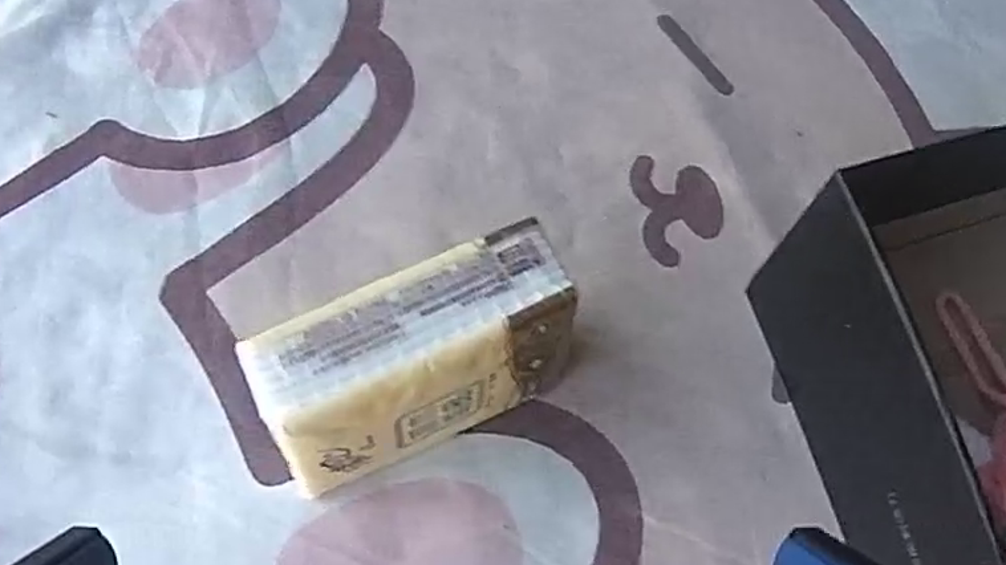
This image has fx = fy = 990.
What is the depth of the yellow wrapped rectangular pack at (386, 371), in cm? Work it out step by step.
True size ≈ 7.5 cm
Endpoints: (264, 425), (575, 288)
Apparent size = √((575 − 264)² + (425 − 288)²) = 340 px
Depth = focal length × true size / apparent size = 990 × 7.5 / 340 = 21.8 cm
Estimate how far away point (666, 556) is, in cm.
25.1
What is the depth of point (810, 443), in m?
0.262
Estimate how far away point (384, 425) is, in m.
0.223
